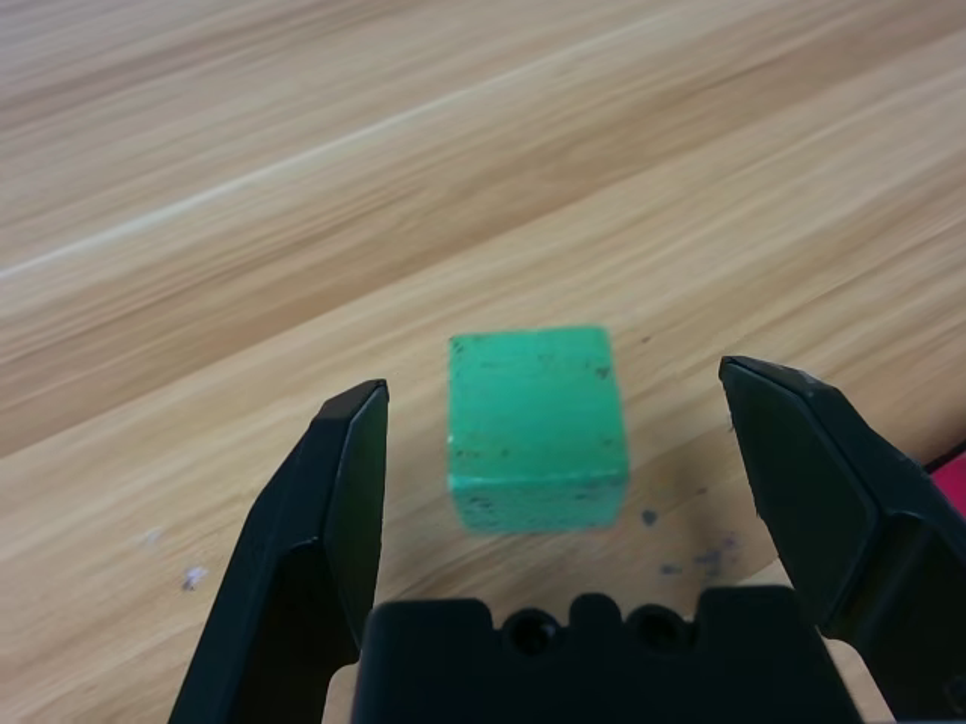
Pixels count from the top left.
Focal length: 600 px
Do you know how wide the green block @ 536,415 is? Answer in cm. Best guess: 4.0 centimetres.
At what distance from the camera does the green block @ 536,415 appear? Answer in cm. The camera is 13.6 centimetres from the green block @ 536,415.
